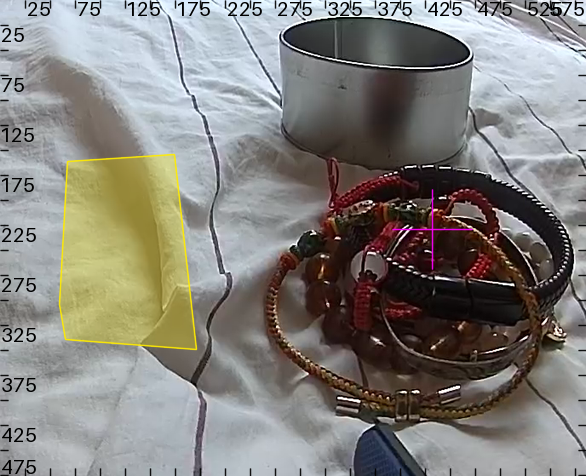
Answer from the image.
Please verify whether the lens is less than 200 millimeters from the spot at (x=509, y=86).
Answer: No
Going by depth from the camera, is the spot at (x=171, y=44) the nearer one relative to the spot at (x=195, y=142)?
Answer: No
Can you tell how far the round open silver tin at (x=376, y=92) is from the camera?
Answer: 218 millimeters
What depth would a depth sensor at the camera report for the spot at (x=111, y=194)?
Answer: 177 millimeters
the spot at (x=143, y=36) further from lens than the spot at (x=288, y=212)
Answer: Yes
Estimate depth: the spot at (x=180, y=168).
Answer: 192 millimeters
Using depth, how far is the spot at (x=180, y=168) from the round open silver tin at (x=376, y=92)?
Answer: 90 millimeters
